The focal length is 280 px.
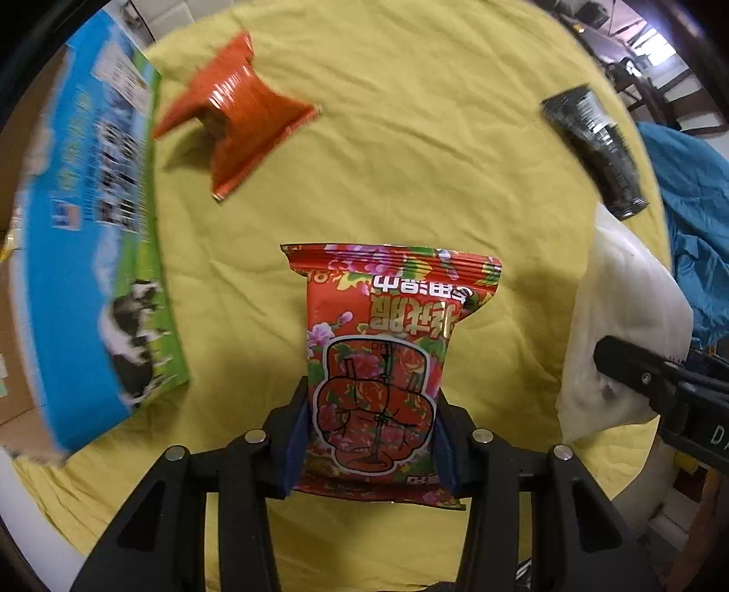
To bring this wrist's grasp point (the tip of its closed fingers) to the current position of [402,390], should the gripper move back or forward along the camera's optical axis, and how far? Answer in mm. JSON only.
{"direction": "back", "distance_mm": 40}

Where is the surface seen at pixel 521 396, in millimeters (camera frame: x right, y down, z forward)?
(114, 63, 177)

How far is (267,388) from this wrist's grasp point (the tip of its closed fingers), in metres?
0.07

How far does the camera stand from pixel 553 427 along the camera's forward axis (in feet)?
0.61

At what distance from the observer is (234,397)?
0.528ft

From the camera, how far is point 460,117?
0.510 ft

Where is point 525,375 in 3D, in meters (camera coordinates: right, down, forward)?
(0.115, 0.047, 0.176)

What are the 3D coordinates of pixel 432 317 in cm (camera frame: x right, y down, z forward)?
(2.1, 0.2, 8.7)

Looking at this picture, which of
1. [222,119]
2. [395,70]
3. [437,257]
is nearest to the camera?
[437,257]

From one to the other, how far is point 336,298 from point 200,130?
0.17m

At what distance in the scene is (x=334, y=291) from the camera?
3.53 inches

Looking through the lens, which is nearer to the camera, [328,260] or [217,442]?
[328,260]

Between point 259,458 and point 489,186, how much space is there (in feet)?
0.63

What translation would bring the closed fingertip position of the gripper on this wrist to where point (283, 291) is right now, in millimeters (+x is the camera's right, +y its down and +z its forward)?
(-49, -46, 30)

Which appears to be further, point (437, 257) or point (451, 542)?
point (451, 542)

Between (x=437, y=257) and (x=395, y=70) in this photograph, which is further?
(x=395, y=70)

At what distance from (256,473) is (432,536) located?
224 mm

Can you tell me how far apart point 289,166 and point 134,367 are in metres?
0.15

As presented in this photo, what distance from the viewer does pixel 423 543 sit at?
0.618 feet

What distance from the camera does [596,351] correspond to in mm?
109

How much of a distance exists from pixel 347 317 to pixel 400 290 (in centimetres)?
1.9

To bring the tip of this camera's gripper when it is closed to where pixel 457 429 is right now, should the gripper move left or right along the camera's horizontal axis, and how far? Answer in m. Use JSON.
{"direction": "right", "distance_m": 0.030}

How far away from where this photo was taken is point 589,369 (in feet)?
0.37

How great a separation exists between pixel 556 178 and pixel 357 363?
0.666 feet

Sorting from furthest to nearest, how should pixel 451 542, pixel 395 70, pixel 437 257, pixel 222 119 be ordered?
pixel 451 542 → pixel 395 70 → pixel 222 119 → pixel 437 257

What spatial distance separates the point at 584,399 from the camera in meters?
0.12

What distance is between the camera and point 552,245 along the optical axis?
0.541ft
